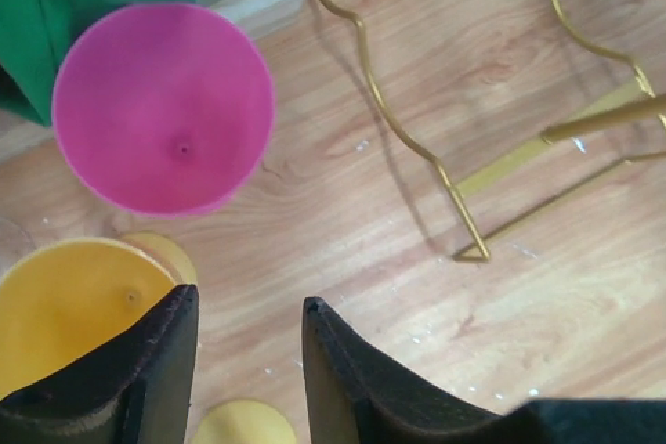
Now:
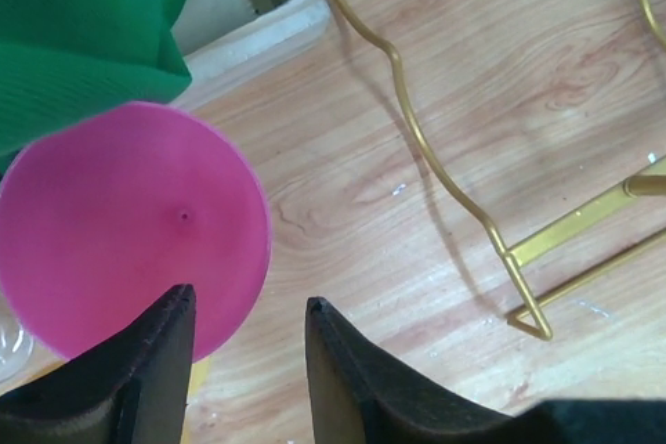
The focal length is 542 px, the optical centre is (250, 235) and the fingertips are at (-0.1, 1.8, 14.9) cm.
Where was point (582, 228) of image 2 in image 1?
[513, 174]
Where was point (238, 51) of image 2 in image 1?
[231, 14]
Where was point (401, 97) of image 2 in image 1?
[364, 64]
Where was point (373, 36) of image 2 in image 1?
[342, 11]
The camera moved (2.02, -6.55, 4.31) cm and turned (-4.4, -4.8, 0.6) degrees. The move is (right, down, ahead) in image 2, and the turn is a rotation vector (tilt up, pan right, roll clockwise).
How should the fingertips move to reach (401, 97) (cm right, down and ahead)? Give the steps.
In image 1: (364, 64)
Lens distortion: small
Without the rotation = (364, 64) rotated by (4.4, 4.8, -0.6) degrees = (414, 11)
Disparity in y = 11 − 97 = -86 px
Pixels from centre = 11 − 235 = -224 px
Depth = (focal length × move down − pixels from centre × move ahead) ÷ disparity = (542 × (-6.55) − (-224) × 4.31) ÷ (-86) = (-3550.1 − (-965.44)) ÷ (-86) = -2584.66 ÷ (-86) = 30.1 cm
Right of the camera = (x − centre x) × depth ÷ focal length = (401 − 250) × 30.1 ÷ 542 = 8.4 cm
Down from the camera = (y − centre y) × depth ÷ focal length = (97 − 235) × 30.1 ÷ 542 = -7.7 cm
From the fingertips = (right, down, depth) − fingertips = (8.4, -7.7, 30.1) − (-0.1, 1.8, 14.9) = (8.5, -9.5, 15.2) cm
Between the fingers? no
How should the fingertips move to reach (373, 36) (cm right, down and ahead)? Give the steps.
In image 1: (342, 11)
Lens distortion: small
Without the rotation = (342, 11) rotated by (4.4, 4.8, -0.6) degrees = (391, -45)
Disparity in y = -45 − 36 = -81 px
Pixels from centre = -45 − 235 = -280 px
Depth = (focal length × move down − pixels from centre × move ahead) ÷ disparity = (542 × (-6.55) − (-280) × 4.31) ÷ (-81) = (-3550.1 − (-1206.8)) ÷ (-81) = -2343.3 ÷ (-81) = 28.9 cm
Right of the camera = (x − centre x) × depth ÷ focal length = (373 − 250) × 28.9 ÷ 542 = 6.6 cm
Down from the camera = (y − centre y) × depth ÷ focal length = (36 − 235) × 28.9 ÷ 542 = -10.6 cm
From the fingertips = (right, down, depth) − fingertips = (6.6, -10.6, 28.9) − (-0.1, 1.8, 14.9) = (6.7, -12.4, 14.0) cm
Between the fingers? no
